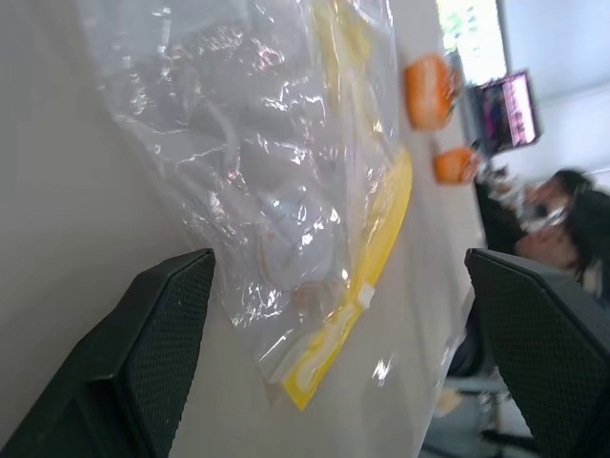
<question>Say the depth of the spot at pixel (430, 100). No need to be exact. Write numbers in words.</question>
<answer>thirty-two centimetres</answer>
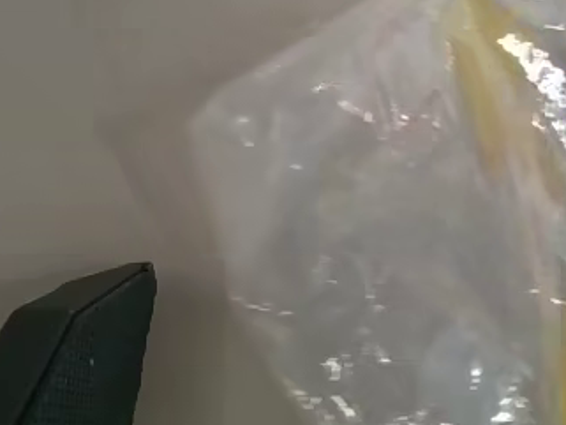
<question>Say the depth of the spot at pixel (200, 101). No need to be exact. Write numbers in words.</question>
<answer>eleven centimetres</answer>
